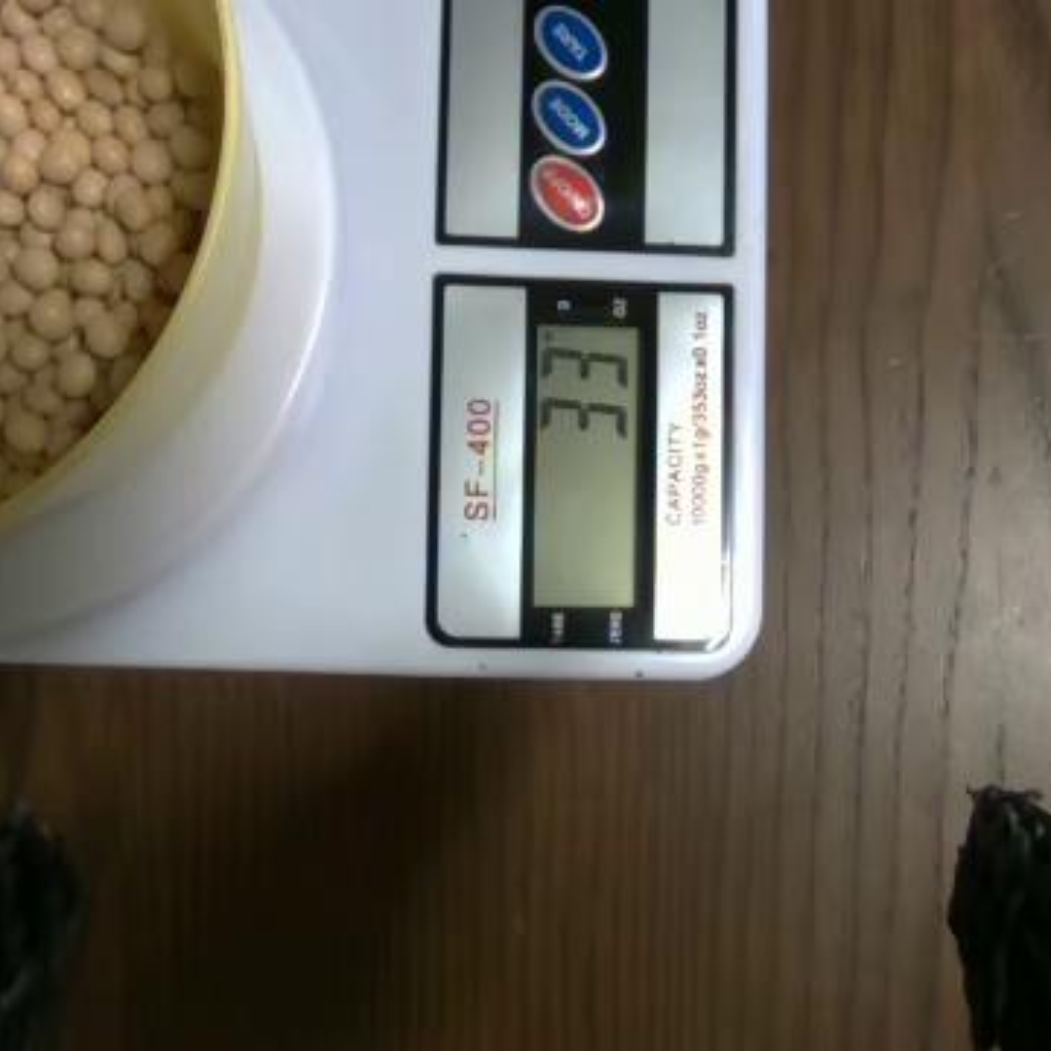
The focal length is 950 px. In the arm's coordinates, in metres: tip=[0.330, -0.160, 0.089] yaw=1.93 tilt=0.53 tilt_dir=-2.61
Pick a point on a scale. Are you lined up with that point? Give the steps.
Scale: at (448, 491)
Where the gripper would land: (560, 726)
Gap right in the picture ~ -0.019 m
Gap up in the picture ~ 0.046 m
Picture right, in the arm's axes = (cos(yaw), sin(yaw)) = (cos(1.93), sin(1.93)) = (-0.352, 0.936)
Picture up, in the arm's axes = (-sin(yaw), cos(yaw)) = (-0.936, -0.352)
Move = gap right * picture right + gap up * picture up = -0.019 * (-0.352, 0.936) + 0.046 * (-0.936, -0.352) = (-0.036, -0.034) m
Goal = tip + move = (0.330, -0.160) + (-0.036, -0.034) = (0.294, -0.194) m
Distance to move = sqrt((-0.036)**2 + (-0.034)**2) = 0.050 m
Lined up (within 0.02 m)? 0.050 >= 0.02, so no
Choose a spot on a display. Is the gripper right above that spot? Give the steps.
Display: at (585, 354)
Where the gripper would land: (560, 726)
Gap right in the picture ~ 0.006 m
Gap up in the picture ~ 0.072 m
Picture right, in the arm's axes = (cos(yaw), sin(yaw)) = (cos(1.93), sin(1.93)) = (-0.352, 0.936)
Picture up, in the arm's axes = (-sin(yaw), cos(yaw)) = (-0.936, -0.352)
Move = gap right * picture right + gap up * picture up = 0.006 * (-0.352, 0.936) + 0.072 * (-0.936, -0.352) = (-0.070, -0.020) m
Goal = tip + move = (0.330, -0.160) + (-0.070, -0.020) = (0.260, -0.180) m
Distance to move = sqrt((-0.070)**2 + (-0.020)**2) = 0.073 m
Lined up (within 0.02 m)? 0.073 >= 0.02, so no
